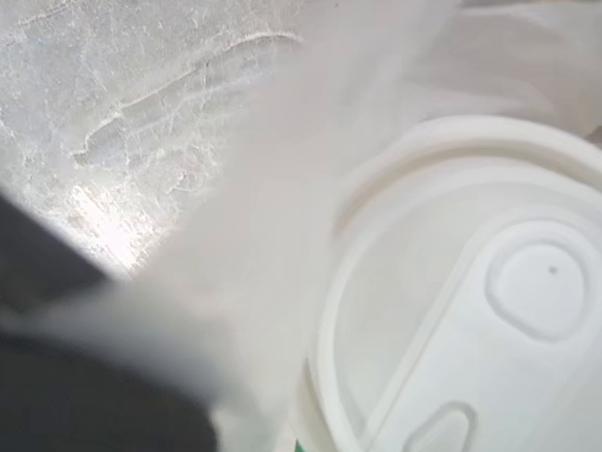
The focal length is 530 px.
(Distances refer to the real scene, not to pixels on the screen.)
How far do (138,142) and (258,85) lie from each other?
0.238ft

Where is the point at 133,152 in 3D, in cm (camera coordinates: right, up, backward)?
(-9.4, 3.8, -29.5)

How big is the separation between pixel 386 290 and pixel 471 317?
18mm

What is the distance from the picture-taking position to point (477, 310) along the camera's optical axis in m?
0.109

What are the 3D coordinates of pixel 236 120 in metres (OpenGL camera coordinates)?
(-0.036, 0.053, -0.290)

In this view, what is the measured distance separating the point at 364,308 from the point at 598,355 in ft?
0.156

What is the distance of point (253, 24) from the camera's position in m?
0.287

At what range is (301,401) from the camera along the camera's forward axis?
11.8cm

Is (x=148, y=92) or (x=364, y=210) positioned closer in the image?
(x=364, y=210)

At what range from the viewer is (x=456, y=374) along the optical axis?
110 millimetres

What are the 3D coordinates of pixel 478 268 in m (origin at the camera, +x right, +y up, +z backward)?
(0.036, -0.008, -0.109)

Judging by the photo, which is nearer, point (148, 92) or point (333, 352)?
point (333, 352)

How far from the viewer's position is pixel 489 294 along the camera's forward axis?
109 millimetres

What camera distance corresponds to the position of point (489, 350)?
0.358 feet

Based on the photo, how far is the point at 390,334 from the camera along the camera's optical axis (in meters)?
0.112

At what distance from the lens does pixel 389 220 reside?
11.2 centimetres

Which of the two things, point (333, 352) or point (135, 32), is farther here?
point (135, 32)

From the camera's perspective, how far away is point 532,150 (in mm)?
111

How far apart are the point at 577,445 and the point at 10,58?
1.039 feet

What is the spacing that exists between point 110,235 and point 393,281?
0.738 ft
